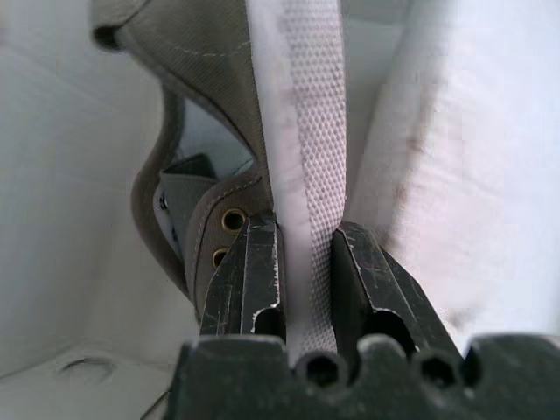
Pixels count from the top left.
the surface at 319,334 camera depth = 9.3 cm
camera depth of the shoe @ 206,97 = 10.1 cm
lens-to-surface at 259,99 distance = 8.2 cm
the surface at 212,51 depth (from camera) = 9.6 cm
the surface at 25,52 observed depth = 21.7 cm
